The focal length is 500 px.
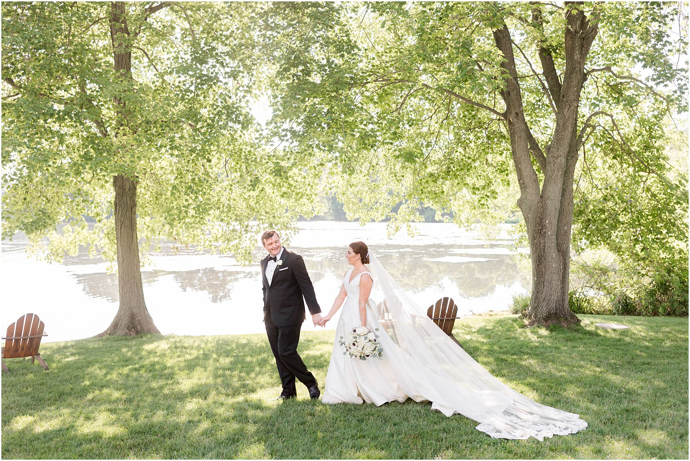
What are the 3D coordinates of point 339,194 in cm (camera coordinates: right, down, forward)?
(-16, -108, 1497)

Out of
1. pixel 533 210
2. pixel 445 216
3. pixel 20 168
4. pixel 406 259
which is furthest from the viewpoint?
pixel 406 259

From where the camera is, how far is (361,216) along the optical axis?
15.1 meters

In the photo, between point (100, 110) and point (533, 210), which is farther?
point (533, 210)

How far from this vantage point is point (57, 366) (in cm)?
888

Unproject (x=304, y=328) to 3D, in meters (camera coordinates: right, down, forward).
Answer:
(-1.24, 2.98, 15.22)

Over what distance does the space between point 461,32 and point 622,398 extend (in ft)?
23.1

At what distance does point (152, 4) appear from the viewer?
12227 mm

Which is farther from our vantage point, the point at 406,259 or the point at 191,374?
the point at 406,259

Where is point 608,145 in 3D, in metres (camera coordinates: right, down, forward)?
(6.79, -2.20, 12.88)

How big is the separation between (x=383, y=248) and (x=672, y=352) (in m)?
27.7

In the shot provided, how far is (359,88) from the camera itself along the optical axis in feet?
37.1

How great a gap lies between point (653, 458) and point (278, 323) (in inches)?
166

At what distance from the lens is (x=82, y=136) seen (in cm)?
1029

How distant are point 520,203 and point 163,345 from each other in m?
8.72

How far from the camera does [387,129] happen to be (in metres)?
11.2

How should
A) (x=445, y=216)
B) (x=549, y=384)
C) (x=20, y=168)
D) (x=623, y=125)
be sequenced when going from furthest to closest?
(x=445, y=216) > (x=623, y=125) > (x=20, y=168) > (x=549, y=384)

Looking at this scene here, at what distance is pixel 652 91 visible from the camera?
10.4 metres

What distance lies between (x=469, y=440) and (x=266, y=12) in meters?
9.00

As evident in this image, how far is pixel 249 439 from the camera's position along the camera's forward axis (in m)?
5.07

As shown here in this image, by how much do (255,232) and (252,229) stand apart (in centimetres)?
37

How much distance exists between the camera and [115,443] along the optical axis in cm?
508

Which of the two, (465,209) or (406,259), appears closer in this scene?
(465,209)
